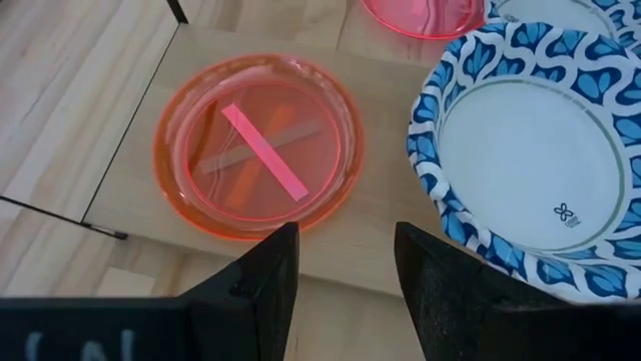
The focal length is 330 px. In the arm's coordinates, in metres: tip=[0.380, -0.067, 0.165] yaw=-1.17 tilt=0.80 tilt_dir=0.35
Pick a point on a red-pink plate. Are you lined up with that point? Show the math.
Red-pink plate: at (258, 145)
Where the gripper would land if lowered straight down: (328, 298)
Error right in the picture: about -0.055 m
Error up in the picture: about 0.107 m
Picture right, in the arm's axes = (cos(yaw), sin(yaw)) = (cos(-1.17), sin(-1.17)) = (0.390, -0.921)
Picture up, in the arm's axes = (-sin(yaw), cos(yaw)) = (0.921, 0.390)
Move = error right * picture right + error up * picture up = -0.055 * (0.390, -0.921) + 0.107 * (0.921, 0.390) = (0.077, 0.092) m
Goal = tip + move = (0.380, -0.067) + (0.077, 0.092) = (0.457, 0.025) m
Length of the move = sqrt(0.077^2 + 0.092^2) = 0.120 m
Lined up (within 0.02 m)? 0.120 >= 0.02, so no
